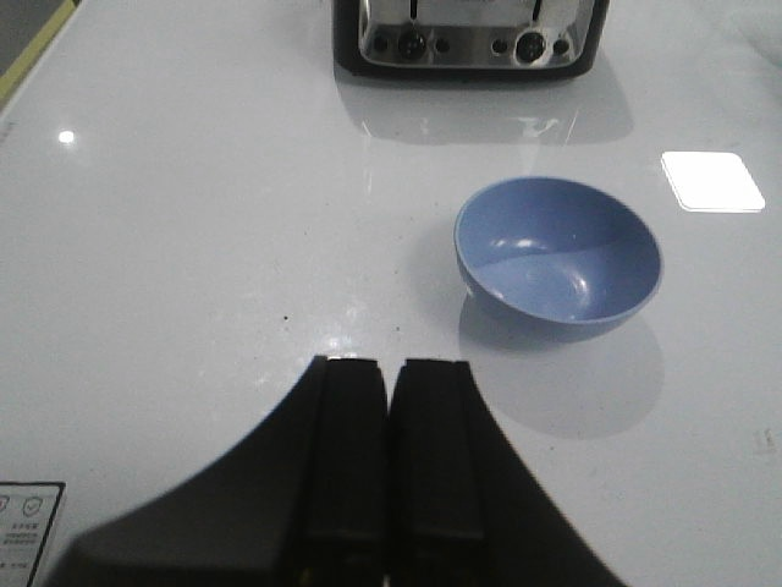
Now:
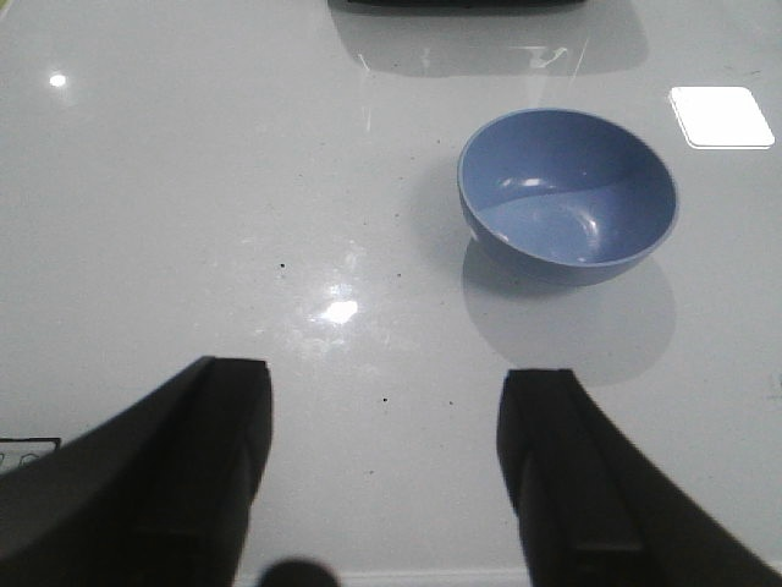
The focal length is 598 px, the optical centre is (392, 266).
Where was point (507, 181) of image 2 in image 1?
[501, 242]
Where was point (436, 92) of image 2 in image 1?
[435, 158]
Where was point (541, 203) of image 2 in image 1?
[533, 263]
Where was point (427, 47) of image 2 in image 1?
[426, 117]
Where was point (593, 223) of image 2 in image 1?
[583, 282]
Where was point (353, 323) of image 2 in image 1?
hidden
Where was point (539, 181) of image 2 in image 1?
[531, 242]
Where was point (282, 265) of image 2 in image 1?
[286, 318]
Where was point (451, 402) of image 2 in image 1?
hidden
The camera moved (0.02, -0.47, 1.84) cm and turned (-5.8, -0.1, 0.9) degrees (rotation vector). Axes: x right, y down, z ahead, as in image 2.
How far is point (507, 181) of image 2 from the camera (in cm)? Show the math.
Match in image 1: (501, 242)
Lens distortion: small
Corrected for the turn = (501, 242) rotated by (5.8, 0.1, -0.9) degrees = (502, 179)
Parallax in x = 502 - 507 = -5 px, too small to triangulate
Estimated depth ≈ 43.1 cm
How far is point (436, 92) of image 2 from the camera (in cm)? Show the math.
Match in image 1: (435, 158)
Lens distortion: small
Corrected for the turn = (435, 158) rotated by (5.8, 0.1, -0.9) degrees = (435, 93)
Parallax in x = 435 - 436 = -1 px, too small to triangulate
Estimated depth ≈ 50.9 cm
